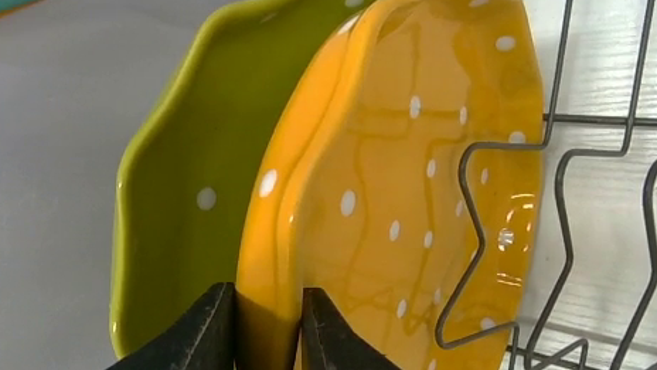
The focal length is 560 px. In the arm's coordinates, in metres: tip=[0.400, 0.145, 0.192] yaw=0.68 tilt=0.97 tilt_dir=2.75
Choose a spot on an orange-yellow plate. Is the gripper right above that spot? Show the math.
Orange-yellow plate: pixel (395, 211)
Where the gripper would land: (352, 276)
Gap right in the image: about 0.006 m
Gap up in the image: about 0.021 m
Image right, in the arm's axes = (cos(yaw), sin(yaw)) = (cos(0.68), sin(0.68)) = (0.778, 0.629)
Image up, in the arm's axes = (-sin(yaw), cos(yaw)) = (-0.629, 0.778)
Move = gap right * image right + gap up * image up = 0.006 * (0.778, 0.629) + 0.021 * (-0.629, 0.778) = (-0.009, 0.020) m
New position = tip + move = (0.400, 0.145) + (-0.009, 0.020) = (0.391, 0.165) m
Length of the move = sqrt((-0.009)^2 + 0.020^2) = 0.022 m
Lined up (within 0.02 m)? 0.022 >= 0.02, so no
